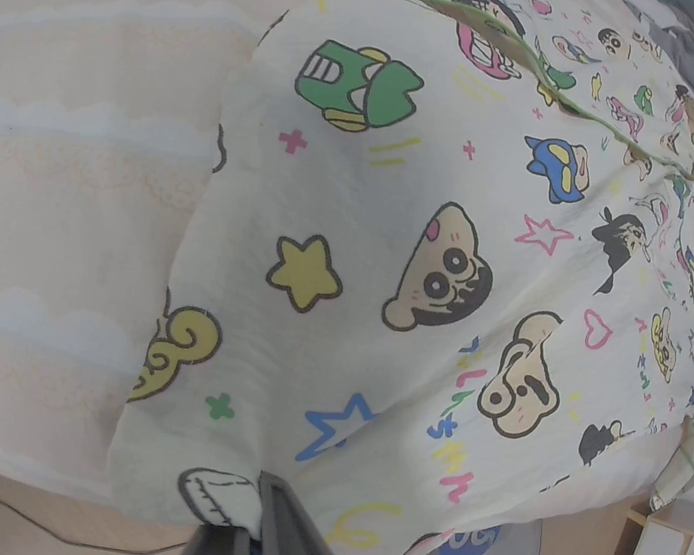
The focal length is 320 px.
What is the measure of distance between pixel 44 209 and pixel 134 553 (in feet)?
2.191

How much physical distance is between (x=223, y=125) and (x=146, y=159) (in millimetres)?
31

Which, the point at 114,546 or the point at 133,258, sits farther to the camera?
the point at 114,546

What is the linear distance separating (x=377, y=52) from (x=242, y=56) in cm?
5.7

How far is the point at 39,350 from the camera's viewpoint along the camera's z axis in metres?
0.067

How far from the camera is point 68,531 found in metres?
0.306

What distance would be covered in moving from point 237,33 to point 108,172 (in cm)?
8.9

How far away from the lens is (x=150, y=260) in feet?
0.280

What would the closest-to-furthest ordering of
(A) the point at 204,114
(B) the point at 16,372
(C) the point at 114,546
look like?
(B) the point at 16,372
(A) the point at 204,114
(C) the point at 114,546

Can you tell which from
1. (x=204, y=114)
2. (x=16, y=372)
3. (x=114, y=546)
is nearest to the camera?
(x=16, y=372)

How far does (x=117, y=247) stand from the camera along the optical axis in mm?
82

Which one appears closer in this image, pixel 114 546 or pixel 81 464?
pixel 81 464

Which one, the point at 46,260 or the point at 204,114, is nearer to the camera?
the point at 46,260

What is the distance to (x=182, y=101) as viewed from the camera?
0.336 ft

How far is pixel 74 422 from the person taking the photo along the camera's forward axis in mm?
69

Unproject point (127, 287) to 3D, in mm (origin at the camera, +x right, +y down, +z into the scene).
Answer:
(-66, 2, 81)

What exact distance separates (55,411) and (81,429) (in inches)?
0.46

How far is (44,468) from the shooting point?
0.074 m

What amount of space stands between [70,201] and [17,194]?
0.082 feet

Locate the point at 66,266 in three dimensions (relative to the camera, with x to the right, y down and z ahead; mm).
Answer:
(-88, -6, 75)

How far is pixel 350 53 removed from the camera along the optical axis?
12.4 cm

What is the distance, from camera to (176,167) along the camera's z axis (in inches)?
3.75

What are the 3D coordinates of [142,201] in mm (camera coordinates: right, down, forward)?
(-65, -27, 89)
